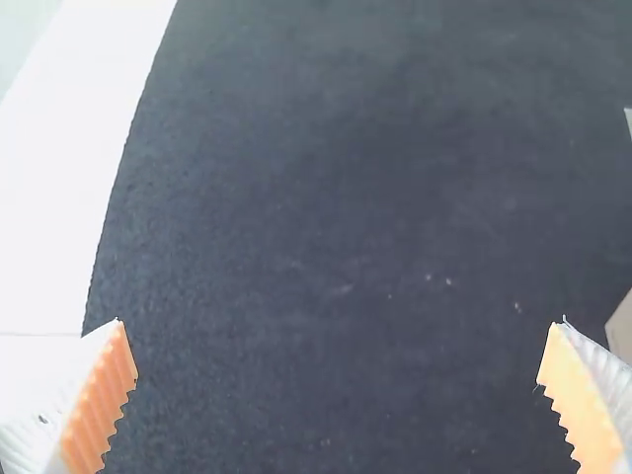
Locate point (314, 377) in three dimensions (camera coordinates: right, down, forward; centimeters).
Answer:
(-1.9, 9.4, 38.3)

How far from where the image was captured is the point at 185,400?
0.37 m

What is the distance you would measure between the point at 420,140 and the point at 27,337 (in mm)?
428

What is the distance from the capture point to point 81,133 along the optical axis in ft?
1.88

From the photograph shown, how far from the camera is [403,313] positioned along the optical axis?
1.360 feet

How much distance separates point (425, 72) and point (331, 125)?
146 mm

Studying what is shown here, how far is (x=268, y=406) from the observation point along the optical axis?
37.0 centimetres

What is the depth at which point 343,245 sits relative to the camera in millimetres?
453

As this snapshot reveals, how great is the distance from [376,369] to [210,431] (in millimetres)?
128

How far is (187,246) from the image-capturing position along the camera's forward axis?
1.493ft

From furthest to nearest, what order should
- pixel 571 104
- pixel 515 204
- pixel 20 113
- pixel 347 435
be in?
1. pixel 20 113
2. pixel 571 104
3. pixel 515 204
4. pixel 347 435

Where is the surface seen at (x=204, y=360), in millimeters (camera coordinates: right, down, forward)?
(-101, 85, 391)

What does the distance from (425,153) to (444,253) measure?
120 mm

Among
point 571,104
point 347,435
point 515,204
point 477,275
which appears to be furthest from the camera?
point 571,104

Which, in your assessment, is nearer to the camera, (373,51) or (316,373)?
(316,373)

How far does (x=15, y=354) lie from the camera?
403 mm

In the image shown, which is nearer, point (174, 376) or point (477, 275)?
point (174, 376)

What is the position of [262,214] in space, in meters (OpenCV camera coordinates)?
(-0.069, -0.028, 0.475)

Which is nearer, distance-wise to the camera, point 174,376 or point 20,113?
point 174,376

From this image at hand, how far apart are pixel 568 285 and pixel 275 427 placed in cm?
26.4

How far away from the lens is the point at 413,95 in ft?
1.89

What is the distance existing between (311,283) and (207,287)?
0.276ft

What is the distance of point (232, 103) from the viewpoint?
57.3 cm
